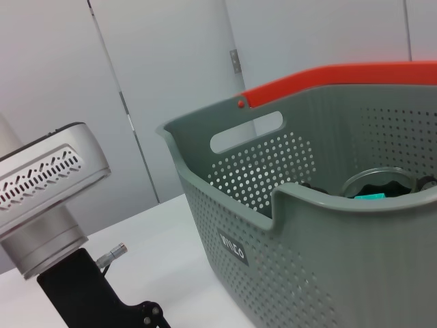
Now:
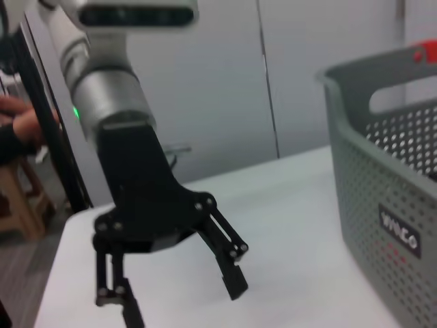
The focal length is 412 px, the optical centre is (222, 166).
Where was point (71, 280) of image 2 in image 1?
out of view
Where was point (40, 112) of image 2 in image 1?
out of view
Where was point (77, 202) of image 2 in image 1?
out of view
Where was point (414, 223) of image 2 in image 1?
[237, 237]
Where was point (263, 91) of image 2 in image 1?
[132, 145]
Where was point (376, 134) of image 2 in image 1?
[222, 170]
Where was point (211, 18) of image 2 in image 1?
[70, 85]
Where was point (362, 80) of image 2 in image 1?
[200, 128]
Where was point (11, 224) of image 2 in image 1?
out of view
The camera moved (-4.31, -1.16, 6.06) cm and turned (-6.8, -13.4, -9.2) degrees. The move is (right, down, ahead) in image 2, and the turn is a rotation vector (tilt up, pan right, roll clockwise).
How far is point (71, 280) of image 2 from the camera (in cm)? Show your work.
Same point in image 1: out of view, so can't triangulate
Depth: about 52.3 cm
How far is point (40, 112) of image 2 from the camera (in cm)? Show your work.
Same point in image 1: out of view, so can't triangulate
Depth: about 100.2 cm
